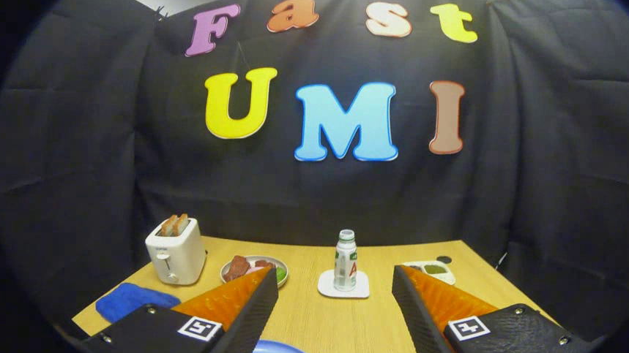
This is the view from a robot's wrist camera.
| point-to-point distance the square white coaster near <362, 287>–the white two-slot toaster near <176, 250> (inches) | 20 |
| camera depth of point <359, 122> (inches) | 31 |
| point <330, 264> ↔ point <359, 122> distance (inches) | 22 |
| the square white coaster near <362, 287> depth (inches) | 22 |
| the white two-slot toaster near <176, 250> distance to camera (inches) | 21 |
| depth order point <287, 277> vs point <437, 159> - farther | point <437, 159> |
